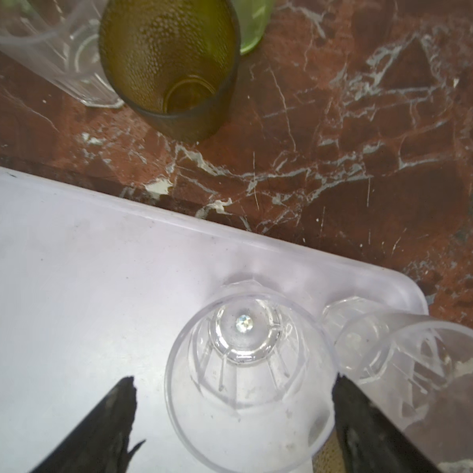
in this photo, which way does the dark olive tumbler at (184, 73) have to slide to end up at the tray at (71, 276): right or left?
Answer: Left
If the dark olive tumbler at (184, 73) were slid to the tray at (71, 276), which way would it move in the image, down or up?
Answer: Down
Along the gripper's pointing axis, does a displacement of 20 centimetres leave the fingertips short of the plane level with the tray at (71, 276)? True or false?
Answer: False
